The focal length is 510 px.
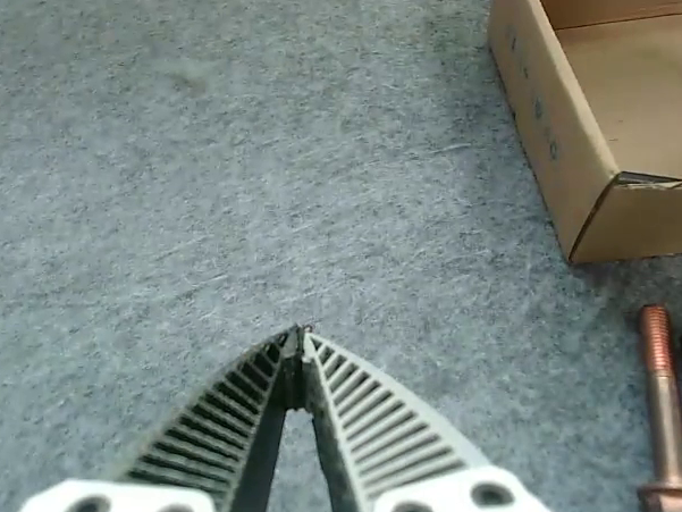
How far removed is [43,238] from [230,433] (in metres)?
0.20

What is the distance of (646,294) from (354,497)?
163mm

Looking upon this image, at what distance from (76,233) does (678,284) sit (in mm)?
261

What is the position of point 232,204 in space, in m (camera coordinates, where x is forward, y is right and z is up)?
(0.245, -0.052, 0.025)

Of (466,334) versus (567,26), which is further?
(567,26)

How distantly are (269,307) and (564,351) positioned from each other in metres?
0.11

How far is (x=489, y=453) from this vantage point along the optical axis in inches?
6.68

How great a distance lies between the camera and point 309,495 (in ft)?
0.55

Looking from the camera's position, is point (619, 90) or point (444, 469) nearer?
point (444, 469)

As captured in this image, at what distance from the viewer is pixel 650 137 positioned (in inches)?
9.20

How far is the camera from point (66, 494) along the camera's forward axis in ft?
0.24

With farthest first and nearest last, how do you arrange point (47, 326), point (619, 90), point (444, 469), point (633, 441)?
point (619, 90)
point (47, 326)
point (633, 441)
point (444, 469)

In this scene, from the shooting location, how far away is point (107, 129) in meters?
0.29

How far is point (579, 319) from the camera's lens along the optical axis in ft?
0.63

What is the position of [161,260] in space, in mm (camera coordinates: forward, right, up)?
(232, -81, -2)

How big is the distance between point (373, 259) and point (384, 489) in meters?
0.14

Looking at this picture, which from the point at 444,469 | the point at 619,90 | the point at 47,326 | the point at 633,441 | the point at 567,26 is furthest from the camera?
the point at 567,26

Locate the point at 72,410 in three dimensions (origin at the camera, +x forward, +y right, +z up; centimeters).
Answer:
(19.6, -10.3, -5.9)

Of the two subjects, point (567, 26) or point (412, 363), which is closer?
point (412, 363)

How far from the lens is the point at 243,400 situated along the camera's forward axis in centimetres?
10.1

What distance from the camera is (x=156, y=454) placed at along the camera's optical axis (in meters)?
0.08

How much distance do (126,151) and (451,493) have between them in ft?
0.84

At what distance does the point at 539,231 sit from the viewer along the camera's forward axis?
21.6cm
